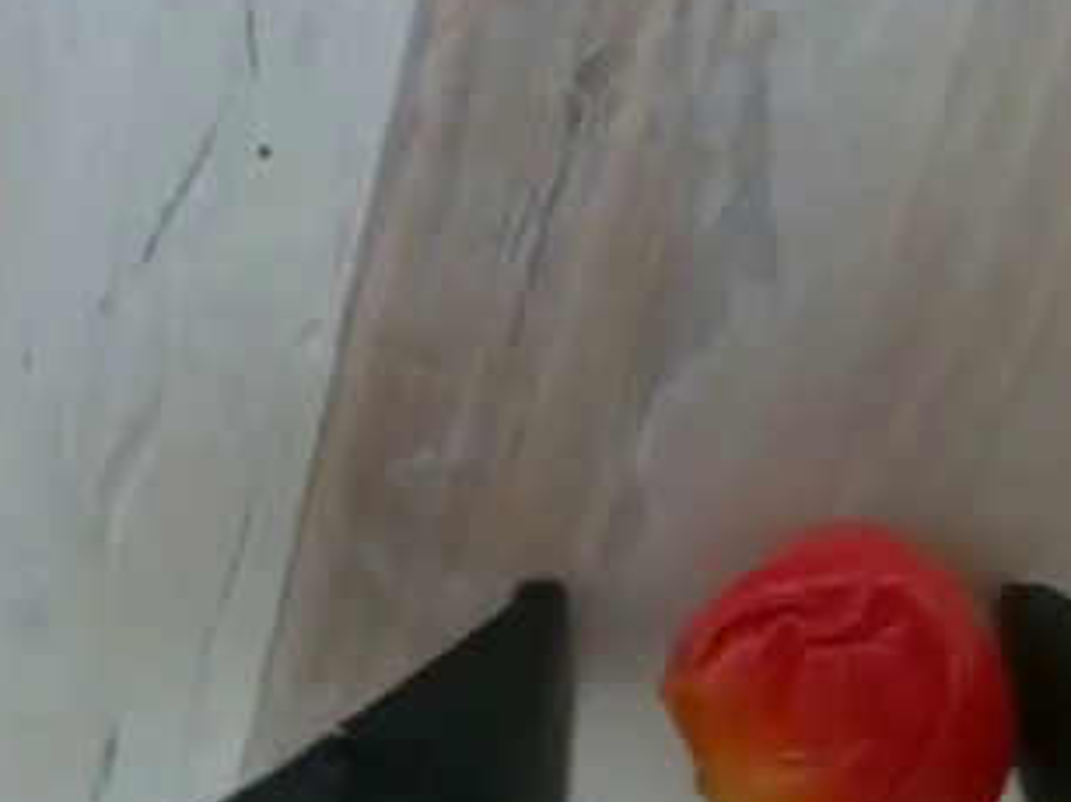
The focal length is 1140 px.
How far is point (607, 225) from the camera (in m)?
0.095
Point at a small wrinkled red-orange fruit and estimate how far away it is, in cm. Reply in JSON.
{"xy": [841, 716], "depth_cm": 8.5}
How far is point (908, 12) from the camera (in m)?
0.092
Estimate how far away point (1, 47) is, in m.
0.090
